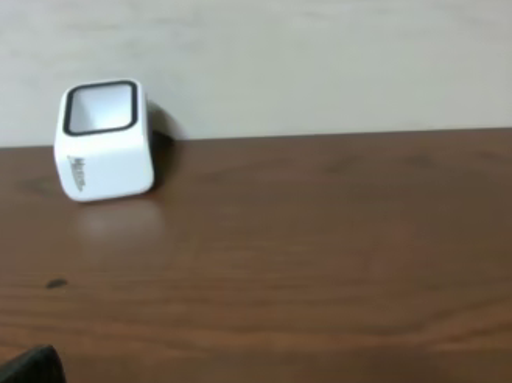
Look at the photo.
Which side edge of the image is the white barcode scanner close to, left or right?
=> left
After a pan to centre the white barcode scanner that goes twice as far as needed, on which side of centre does the white barcode scanner end up, left or right?
=> right
